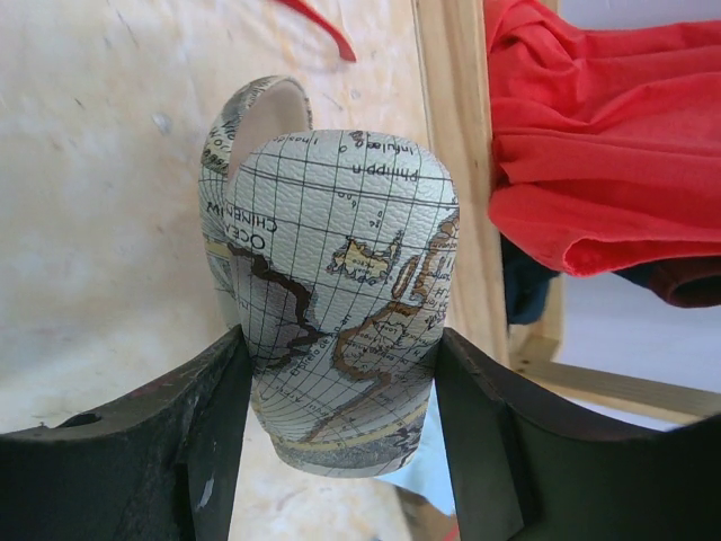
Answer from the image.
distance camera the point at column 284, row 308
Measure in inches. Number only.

4.6

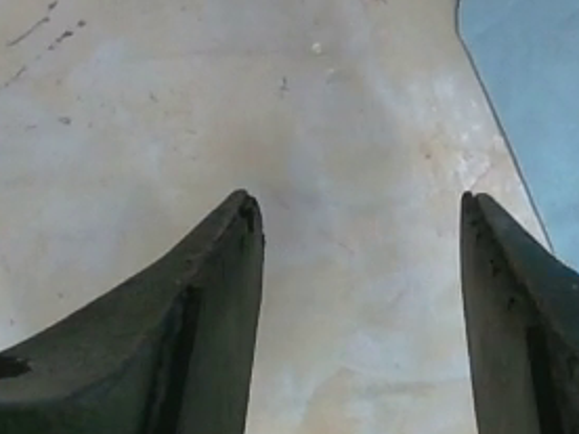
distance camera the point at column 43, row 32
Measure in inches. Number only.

6.9

